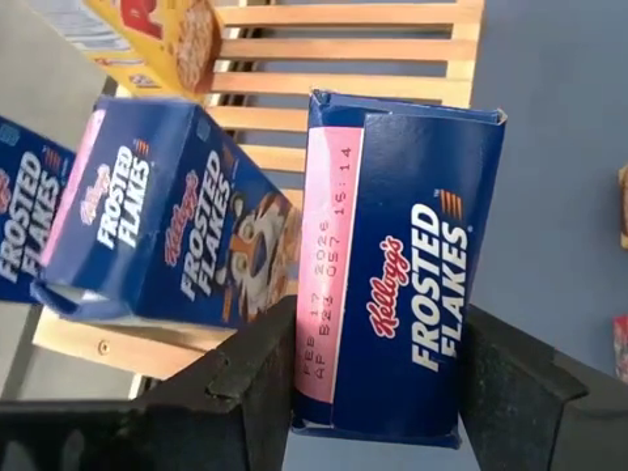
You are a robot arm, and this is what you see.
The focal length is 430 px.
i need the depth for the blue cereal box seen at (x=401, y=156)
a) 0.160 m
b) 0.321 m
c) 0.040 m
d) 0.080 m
d)
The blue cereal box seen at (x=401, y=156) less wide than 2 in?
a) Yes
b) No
a)
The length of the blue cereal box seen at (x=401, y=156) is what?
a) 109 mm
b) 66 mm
b)
